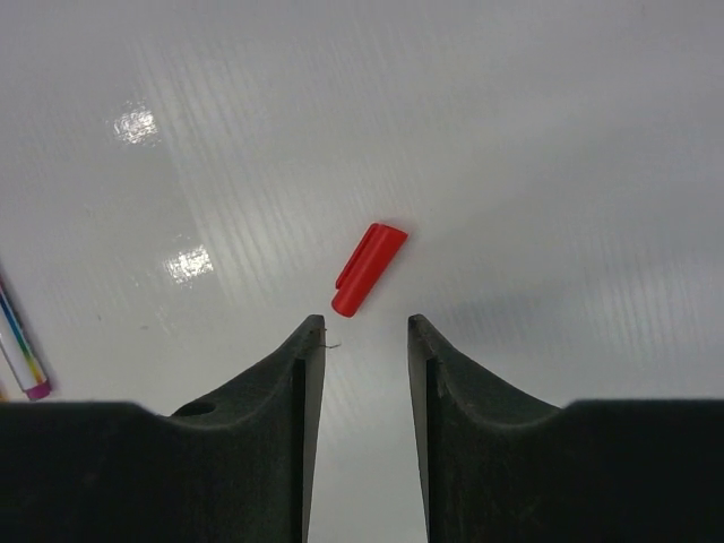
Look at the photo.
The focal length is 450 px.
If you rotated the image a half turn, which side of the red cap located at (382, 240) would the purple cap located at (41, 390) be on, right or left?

right

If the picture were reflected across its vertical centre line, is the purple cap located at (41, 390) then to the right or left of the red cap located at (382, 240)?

right

